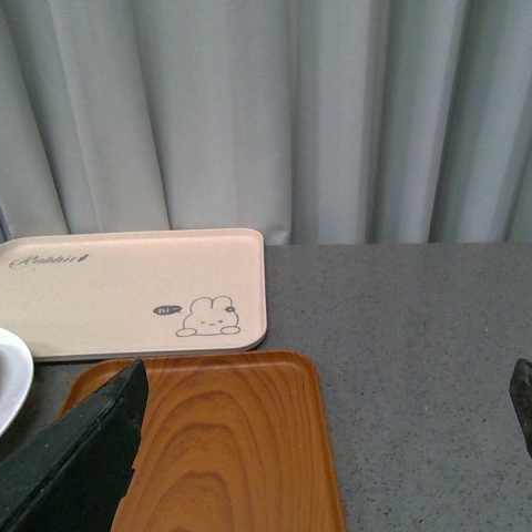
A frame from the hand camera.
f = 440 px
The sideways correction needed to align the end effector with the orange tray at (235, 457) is 0.05 metres left.
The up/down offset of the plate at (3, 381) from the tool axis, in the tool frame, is 0.21 metres down.
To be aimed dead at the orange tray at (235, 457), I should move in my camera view down.
